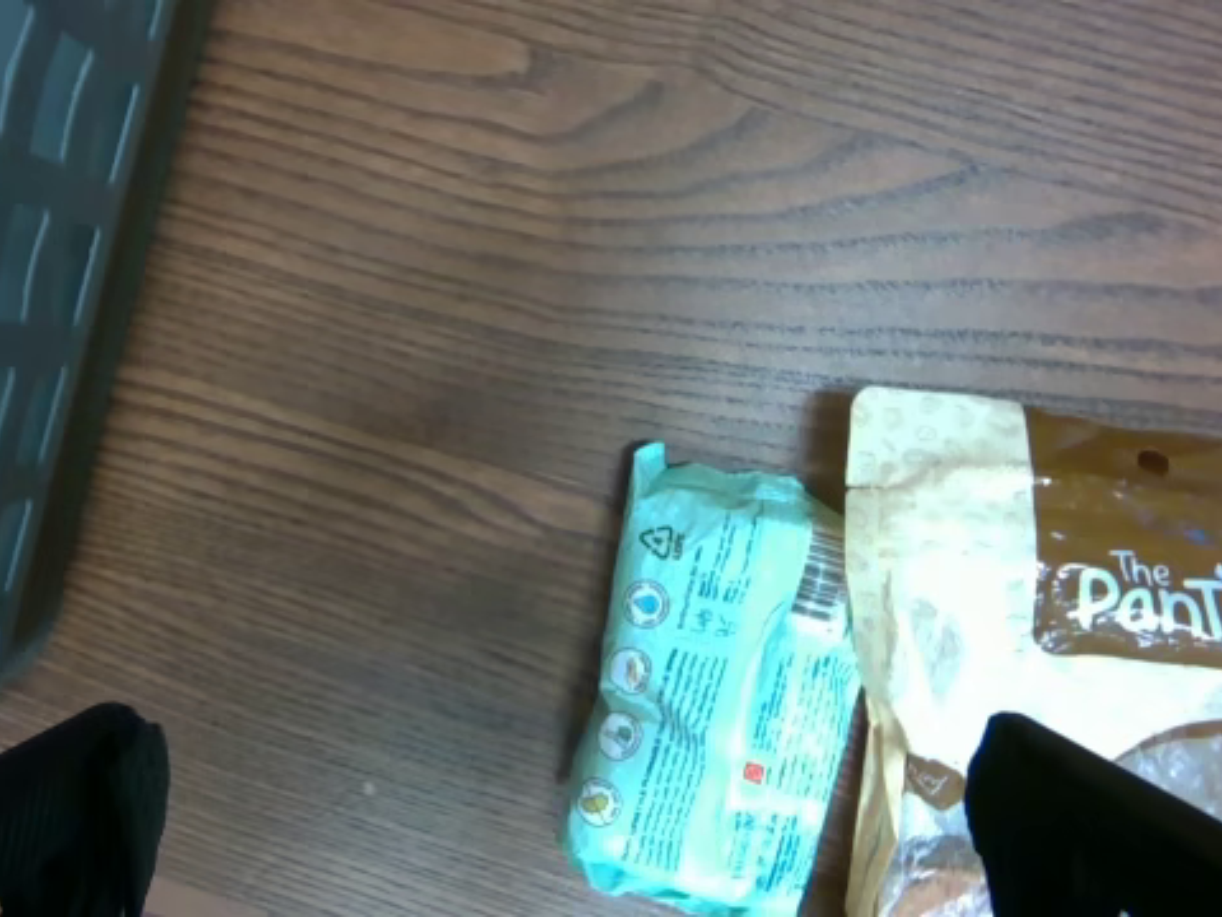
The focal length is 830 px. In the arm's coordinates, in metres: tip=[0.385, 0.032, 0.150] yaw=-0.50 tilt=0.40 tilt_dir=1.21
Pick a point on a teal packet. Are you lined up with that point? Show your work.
Teal packet: at (714, 742)
Going straight down, the gripper lands at: (582, 542)
Error right in the image ≈ 0.037 m
Error up in the image ≈ -0.051 m
Image right, in the arm's axes = (cos(yaw), sin(yaw)) = (cos(-0.50), sin(-0.50)) = (0.878, -0.479)
Image up, in the arm's axes = (-sin(yaw), cos(yaw)) = (0.479, 0.878)
Move = error right · image right + error up · image up = 0.037 · (0.878, -0.479) + (-0.051) · (0.479, 0.878) = (0.008, -0.063) m
Goal = tip + move = (0.385, 0.032) + (0.008, -0.063) = (0.393, -0.031) m
Length of the move = √(0.008² + (-0.063)²) = 0.064 m
Lined up (within 0.02 m)? 0.064 ≥ 0.02, so no
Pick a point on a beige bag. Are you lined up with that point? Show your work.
Beige bag: at (1108, 574)
Going straight down, the gripper lands at: (582, 542)
Error right in the image ≈ 0.128 m
Error up in the image ≈ 0.002 m
Image right, in the arm's axes = (cos(yaw), sin(yaw)) = (cos(-0.50), sin(-0.50)) = (0.878, -0.479)
Image up, in the arm's axes = (-sin(yaw), cos(yaw)) = (0.479, 0.878)
Move = error right · image right + error up · image up = 0.128 · (0.878, -0.479) + 0.002 · (0.479, 0.878) = (0.113, -0.060) m
Goal = tip + move = (0.385, 0.032) + (0.113, -0.060) = (0.498, -0.028) m
Length of the move = √(0.113² + (-0.060)²) = 0.128 m
Lined up (within 0.02 m)? 0.128 ≥ 0.02, so no
